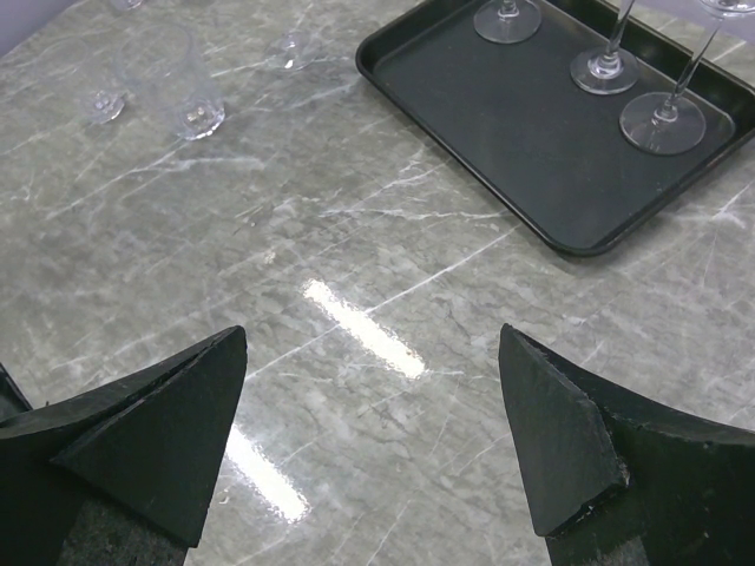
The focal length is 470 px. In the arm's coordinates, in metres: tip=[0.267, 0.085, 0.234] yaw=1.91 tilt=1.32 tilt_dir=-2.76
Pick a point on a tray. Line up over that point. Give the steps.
Tray: pixel (540, 140)
Spot straight below the gripper: (428, 431)
Gap right in the picture ≈ 0.116 m
Gap up in the picture ≈ 0.266 m
Picture right, in the arm's axes = (cos(yaw), sin(yaw)) = (cos(1.91), sin(1.91)) = (-0.333, 0.943)
Picture up, in the arm's axes = (-sin(yaw), cos(yaw)) = (-0.943, -0.333)
Move = gap right × picture right + gap up × picture up = 0.116 × (-0.333, 0.943) + 0.266 × (-0.943, -0.333) = (-0.289, 0.021) m
Goal = tip + move = (0.267, 0.085) + (-0.289, 0.021) = (-0.022, 0.106) m
Length of the move = √((-0.289)² + 0.021²) = 0.290 m
Lined up to begin with (within 0.02 m)? 0.290 ≥ 0.02, so no
